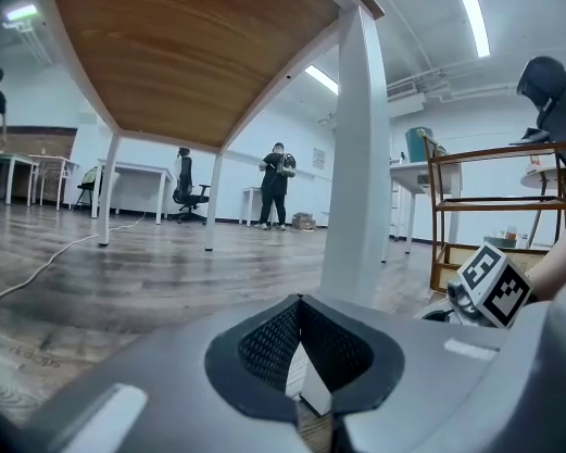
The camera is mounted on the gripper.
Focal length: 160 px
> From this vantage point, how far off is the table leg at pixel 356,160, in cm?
15.8cm
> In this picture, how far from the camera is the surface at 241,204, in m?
3.399m
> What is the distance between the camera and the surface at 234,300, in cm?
52.0cm
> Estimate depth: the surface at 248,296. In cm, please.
56.2cm
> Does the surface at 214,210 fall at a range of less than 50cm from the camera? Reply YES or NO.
NO
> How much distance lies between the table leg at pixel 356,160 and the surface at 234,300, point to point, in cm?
54.1cm
